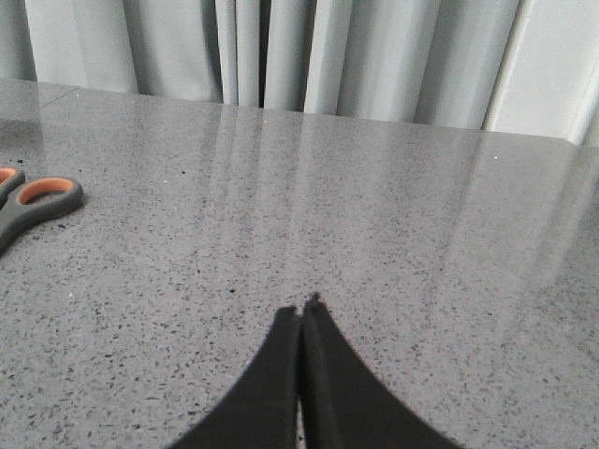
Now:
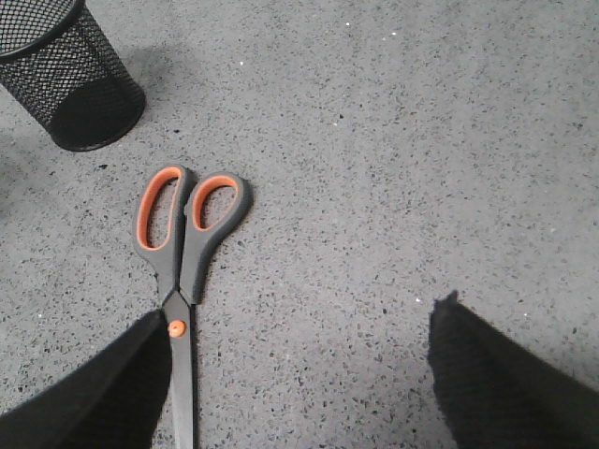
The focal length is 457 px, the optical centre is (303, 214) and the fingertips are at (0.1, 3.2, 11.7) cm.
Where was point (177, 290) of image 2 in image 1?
out of view
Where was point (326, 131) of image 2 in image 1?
[168, 177]
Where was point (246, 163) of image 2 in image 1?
[86, 184]
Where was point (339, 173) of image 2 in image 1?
[174, 198]
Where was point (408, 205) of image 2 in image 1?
[231, 218]
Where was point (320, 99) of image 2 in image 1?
[167, 163]
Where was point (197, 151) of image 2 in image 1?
[38, 173]
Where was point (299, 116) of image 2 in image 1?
[145, 168]
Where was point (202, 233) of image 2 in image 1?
[23, 207]
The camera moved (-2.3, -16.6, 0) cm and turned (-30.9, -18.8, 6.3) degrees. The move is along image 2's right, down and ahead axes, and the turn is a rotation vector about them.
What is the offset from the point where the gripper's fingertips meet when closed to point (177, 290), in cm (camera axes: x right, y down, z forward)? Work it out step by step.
Match in image 1: out of view, so can't triangulate
Estimated depth ≈ 28.1 cm
Right of the camera = (x − centre x) × depth / focal length = (177 − 303) × 28.1 / 457 = -7.7 cm
Down from the camera = (y − centre y) × depth / focal length = (290 − 214) × 28.1 / 457 = 4.7 cm
From the fingertips = (right, down, depth) − fingertips = (-7.7, 4.7, 28.1) − (0.1, 3.2, 11.7) = (-7.8, 1.5, 16.4) cm
Would the fingertips close on that exact spot? no
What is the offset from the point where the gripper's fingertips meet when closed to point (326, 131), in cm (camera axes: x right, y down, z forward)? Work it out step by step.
Match in image 1: (168, 177)
Lens distortion: small
Corrected for the turn = (168, 177) rotated by (30.9, 18.8, -6.3) degrees = (295, -94)
Parallax in y = -94 − 131 = -225 px
Pixels from centre = -94 − 214 = -308 px
Depth = (focal length × move down − pixels from centre × move ahead) / parallax = (457 × (-16.6) − (-308) × 0) / (-225) = (-7586.2 − 0) / (-225) = -7586.2 / (-225) = 33.7 cm
Right of the camera = (x − centre x) × depth / focal length = (326 − 303) × 33.7 / 457 = 1.7 cm
Down from the camera = (y − centre y) × depth / focal length = (131 − 214) × 33.7 / 457 = -6.1 cm
From the fingertips = (right, down, depth) − fingertips = (1.7, -6.1, 33.7) − (0.1, 3.2, 11.7) = (1.6, -9.3, 22.0) cm
Would the fingertips close on that exact spot? no
